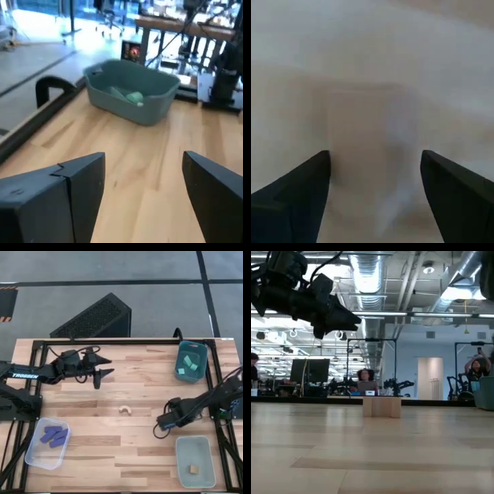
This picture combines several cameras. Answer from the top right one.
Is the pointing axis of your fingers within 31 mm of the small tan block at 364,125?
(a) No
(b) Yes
(b)

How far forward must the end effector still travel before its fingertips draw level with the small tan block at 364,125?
1.8 cm

